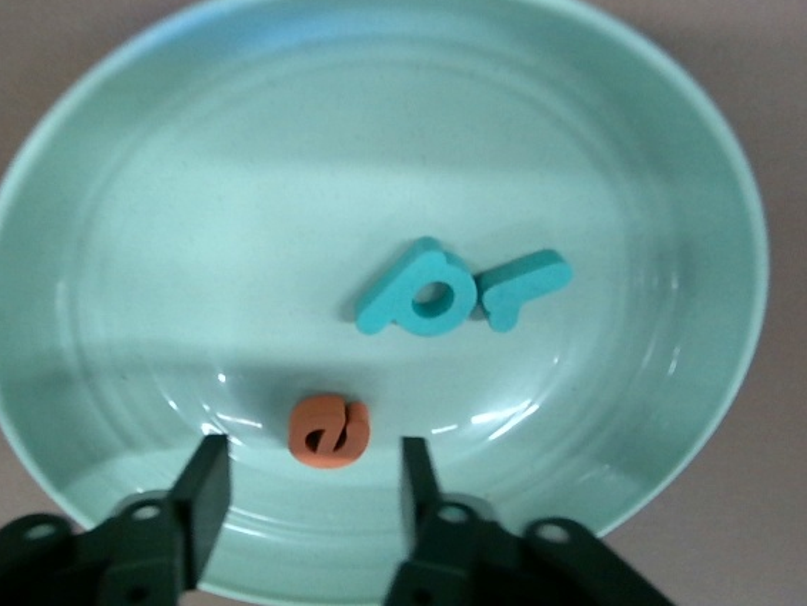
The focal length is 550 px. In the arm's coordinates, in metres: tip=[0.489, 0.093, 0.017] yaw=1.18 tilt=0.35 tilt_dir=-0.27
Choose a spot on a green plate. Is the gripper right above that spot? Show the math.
Green plate: pixel (81, 207)
Spot straight below the gripper: (317, 450)
Error right in the image ~ -0.053 m
Error up in the image ~ 0.081 m
Image right, in the arm's axes = (cos(yaw), sin(yaw)) = (cos(1.18), sin(1.18)) = (0.381, 0.925)
Image up, in the arm's axes = (-sin(yaw), cos(yaw)) = (-0.925, 0.381)
Move = error right * image right + error up * image up = -0.053 * (0.381, 0.925) + 0.081 * (-0.925, 0.381) = (-0.095, -0.018) m
New position = tip + move = (0.489, 0.093) + (-0.095, -0.018) = (0.394, 0.075) m
Distance to move = sqrt((-0.095)**2 + (-0.018)**2) = 0.097 m
Lined up (within 0.02 m)? 0.097 >= 0.02, so no
